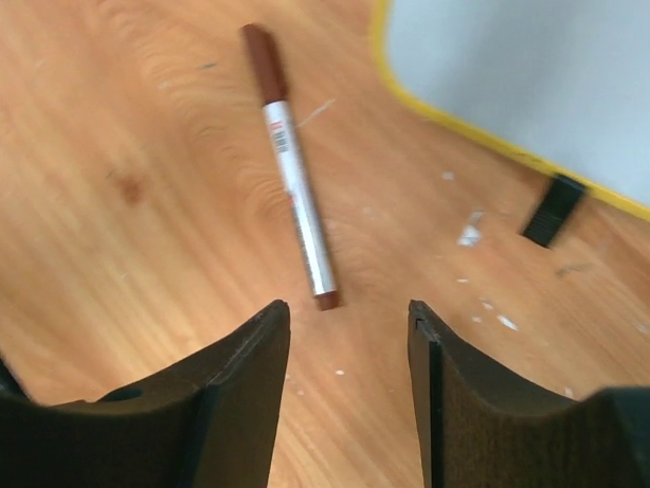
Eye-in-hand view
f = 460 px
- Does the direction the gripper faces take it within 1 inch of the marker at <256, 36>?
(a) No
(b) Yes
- (a)
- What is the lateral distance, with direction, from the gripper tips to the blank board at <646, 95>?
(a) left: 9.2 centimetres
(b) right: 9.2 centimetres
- (b)
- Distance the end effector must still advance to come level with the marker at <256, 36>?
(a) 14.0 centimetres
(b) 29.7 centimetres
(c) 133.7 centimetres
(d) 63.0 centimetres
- (a)
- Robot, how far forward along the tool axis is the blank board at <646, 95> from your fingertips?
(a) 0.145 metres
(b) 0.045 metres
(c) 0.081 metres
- (b)
